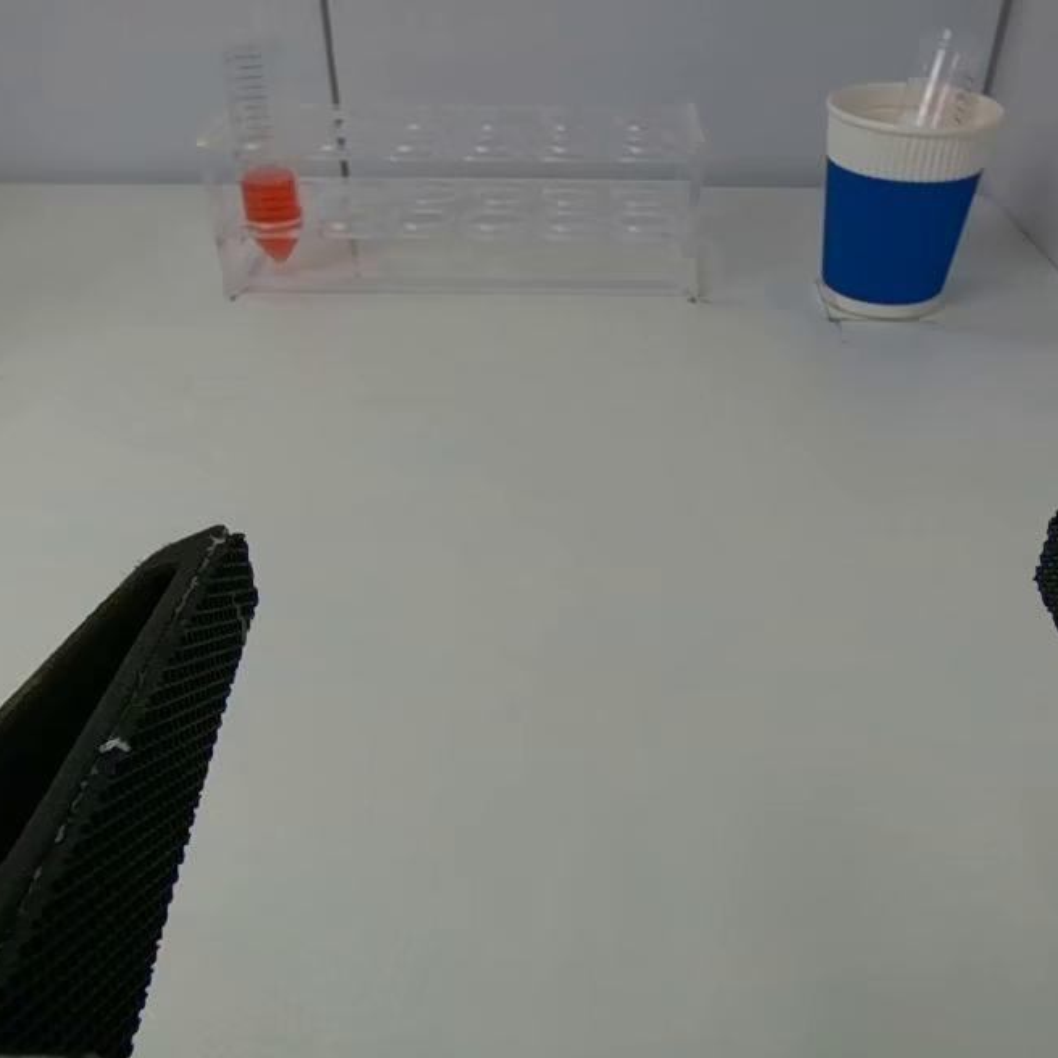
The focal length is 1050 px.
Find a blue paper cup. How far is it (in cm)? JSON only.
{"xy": [905, 166], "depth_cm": 45.1}
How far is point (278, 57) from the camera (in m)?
0.627
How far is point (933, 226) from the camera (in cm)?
47.0
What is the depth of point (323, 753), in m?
0.288
